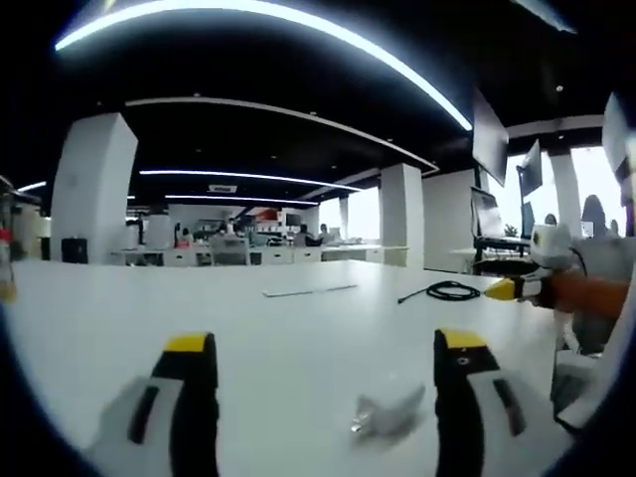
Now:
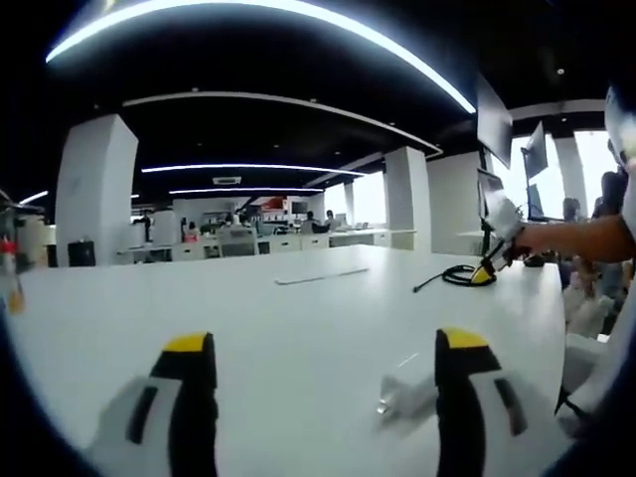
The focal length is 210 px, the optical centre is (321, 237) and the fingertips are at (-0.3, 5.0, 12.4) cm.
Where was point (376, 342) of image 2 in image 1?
[358, 359]
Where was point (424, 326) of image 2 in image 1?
[408, 343]
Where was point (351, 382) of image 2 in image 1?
[329, 398]
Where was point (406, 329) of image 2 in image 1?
[390, 346]
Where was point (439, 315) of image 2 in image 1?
[425, 329]
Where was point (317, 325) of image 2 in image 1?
[301, 339]
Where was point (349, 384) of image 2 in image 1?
[327, 400]
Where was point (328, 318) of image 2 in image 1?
[313, 333]
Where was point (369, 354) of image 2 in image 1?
[350, 371]
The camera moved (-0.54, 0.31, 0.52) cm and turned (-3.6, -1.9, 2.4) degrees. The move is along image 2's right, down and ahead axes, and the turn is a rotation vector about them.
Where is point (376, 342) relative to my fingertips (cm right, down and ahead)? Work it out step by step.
Match in image 1: (358, 359)
Lens distortion: too large to triangulate
Depth ≈ 23.8 cm
Right of the camera ≈ 7.0 cm
Down from the camera ≈ 13.4 cm
Offset = (right, down, depth) − fingertips = (7.0, 13.4, 23.8) − (-0.3, 5.0, 12.4) = (7.3, 8.4, 11.4) cm
Is that point where the fingertips would close? no
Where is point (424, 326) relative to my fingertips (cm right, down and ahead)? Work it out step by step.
Match in image 1: (408, 343)
Lens distortion: too large to triangulate
Depth ≈ 25.8 cm
Right of the camera ≈ 15.0 cm
Down from the camera ≈ 12.9 cm
Offset = (right, down, depth) − fingertips = (15.0, 12.9, 25.8) − (-0.3, 5.0, 12.4) = (15.3, 7.9, 13.4) cm
Is that point where the fingertips would close? no
